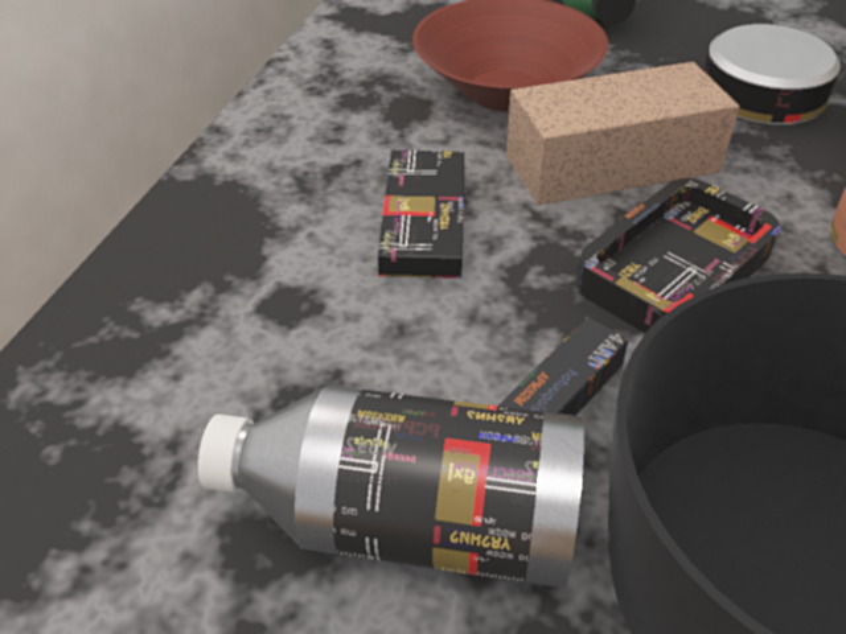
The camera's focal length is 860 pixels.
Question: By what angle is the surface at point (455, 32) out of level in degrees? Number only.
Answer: 46

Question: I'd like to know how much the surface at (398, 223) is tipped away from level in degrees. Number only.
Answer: 0

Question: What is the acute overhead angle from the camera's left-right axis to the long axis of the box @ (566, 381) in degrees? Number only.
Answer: 50

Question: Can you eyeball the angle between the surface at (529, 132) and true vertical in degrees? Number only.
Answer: 0

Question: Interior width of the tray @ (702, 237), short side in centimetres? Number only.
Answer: 5.2

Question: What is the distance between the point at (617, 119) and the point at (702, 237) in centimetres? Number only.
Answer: 8.3

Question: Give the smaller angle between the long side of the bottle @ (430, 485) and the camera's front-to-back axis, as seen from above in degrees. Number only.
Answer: 80

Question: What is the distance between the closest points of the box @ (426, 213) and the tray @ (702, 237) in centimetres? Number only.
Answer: 6.2

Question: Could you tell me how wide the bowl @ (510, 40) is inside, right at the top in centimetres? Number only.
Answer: 12.7

